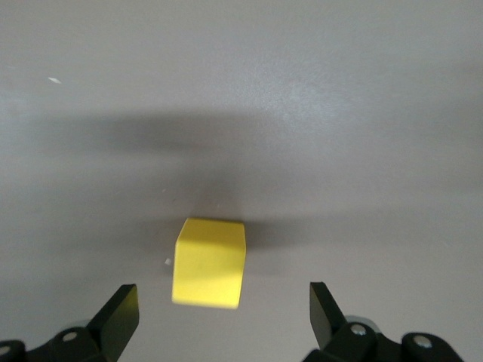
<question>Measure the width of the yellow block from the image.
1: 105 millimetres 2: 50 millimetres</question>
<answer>2</answer>
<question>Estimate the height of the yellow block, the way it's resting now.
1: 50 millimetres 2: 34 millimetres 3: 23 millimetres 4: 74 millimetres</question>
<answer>1</answer>
